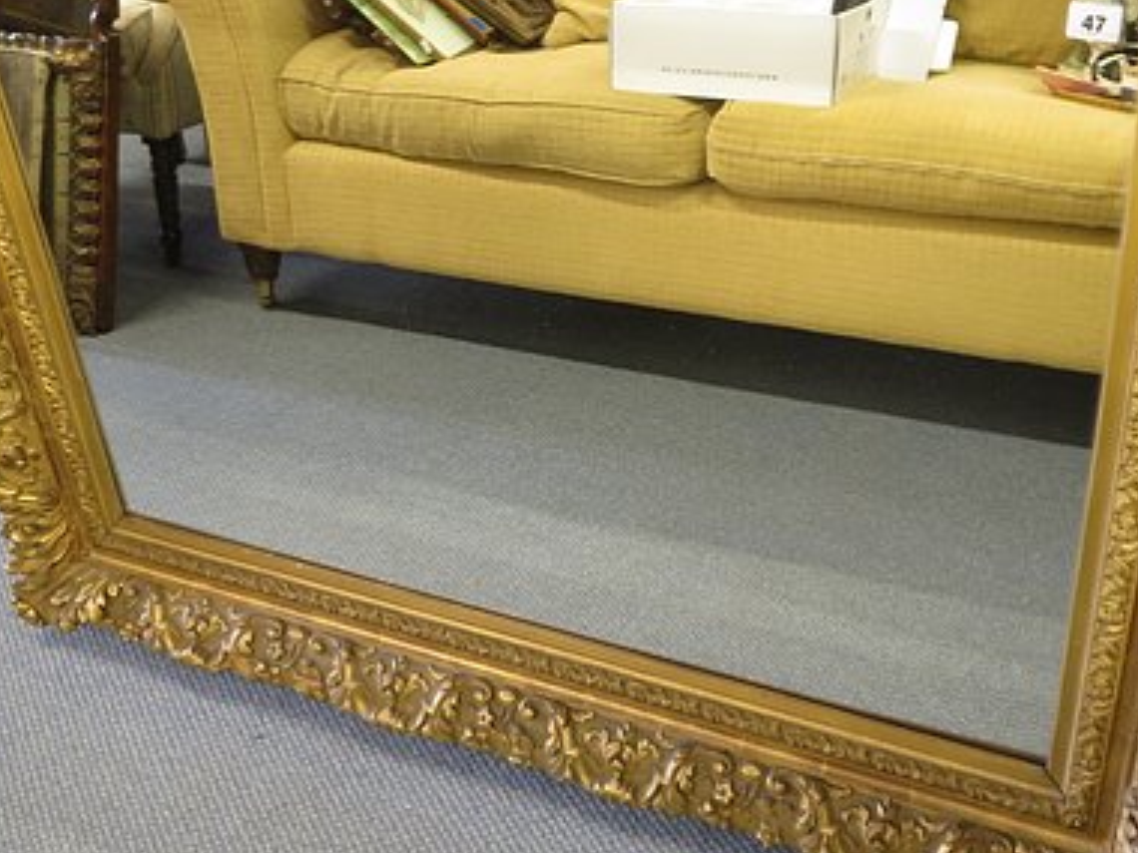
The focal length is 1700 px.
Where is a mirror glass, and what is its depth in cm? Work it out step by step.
Pixel: (615, 390)
Opposite edges: (13, 121), (1091, 417)
Span in the image = sqrt((1091 - 13)**2 + (417 - 121)**2) = 1118 px
Physical span ~ 80.0 cm
Distance = focal length * physical span / span in the image = 1700 * 80.0 / 1118 = 121.6 cm
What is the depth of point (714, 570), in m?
1.294
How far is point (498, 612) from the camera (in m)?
1.342
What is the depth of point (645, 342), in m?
1.241
